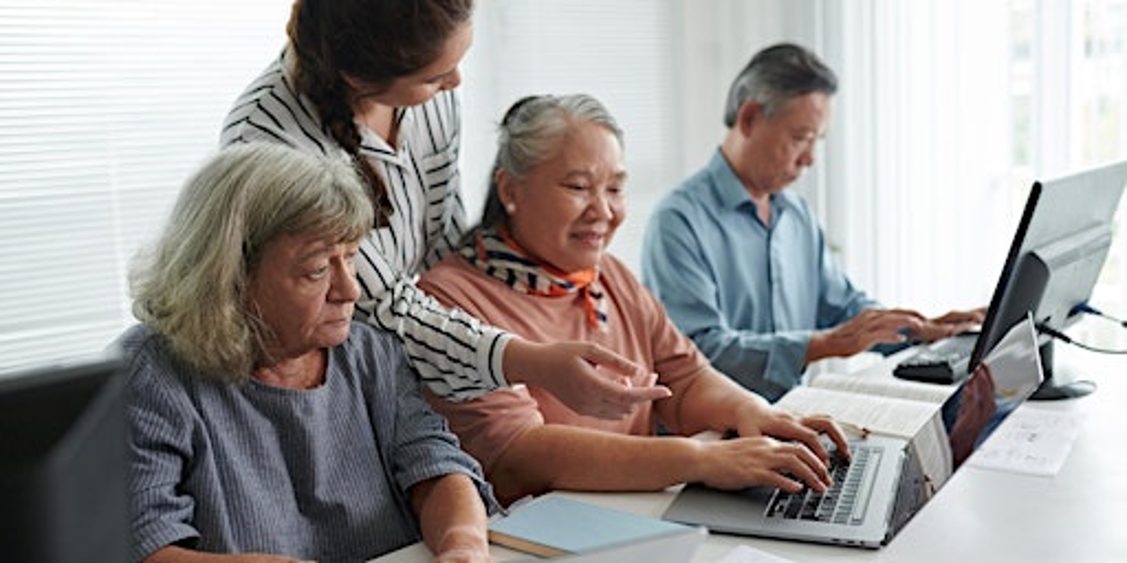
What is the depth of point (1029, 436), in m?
2.082
